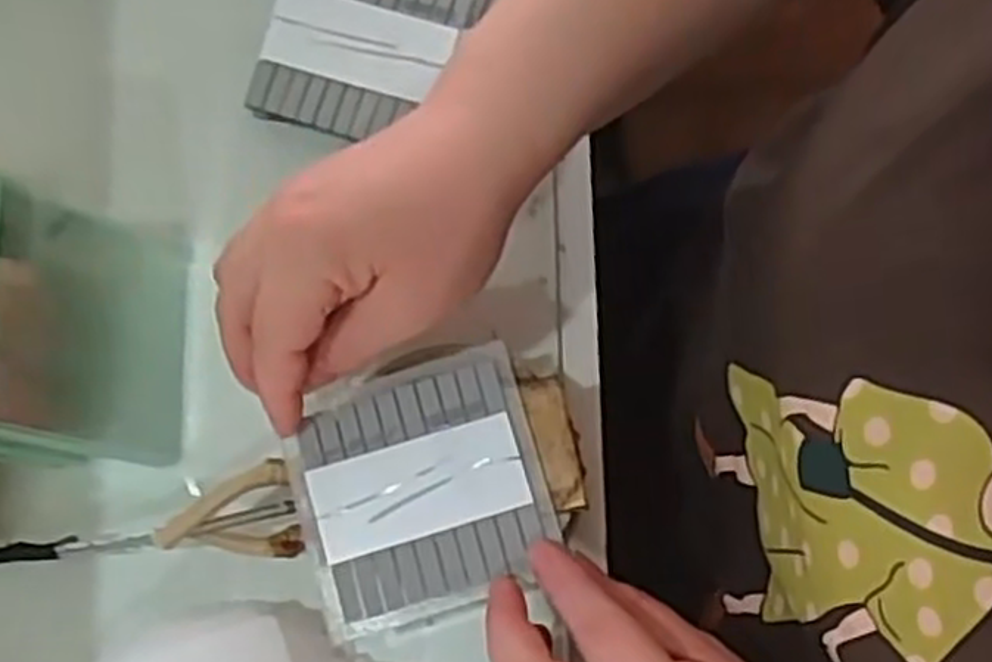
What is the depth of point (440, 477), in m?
0.383
